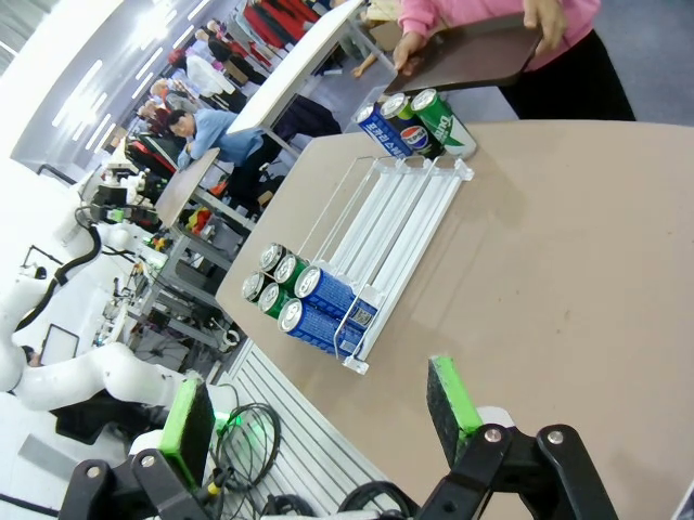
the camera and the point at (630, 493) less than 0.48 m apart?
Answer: Yes.
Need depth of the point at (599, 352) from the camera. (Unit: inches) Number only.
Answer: 14.5
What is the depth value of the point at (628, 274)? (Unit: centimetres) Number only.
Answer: 37.1
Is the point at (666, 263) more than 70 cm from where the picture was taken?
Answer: No.
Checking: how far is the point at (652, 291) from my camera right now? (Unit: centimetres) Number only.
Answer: 34.1
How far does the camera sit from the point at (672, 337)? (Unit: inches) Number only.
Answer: 12.0
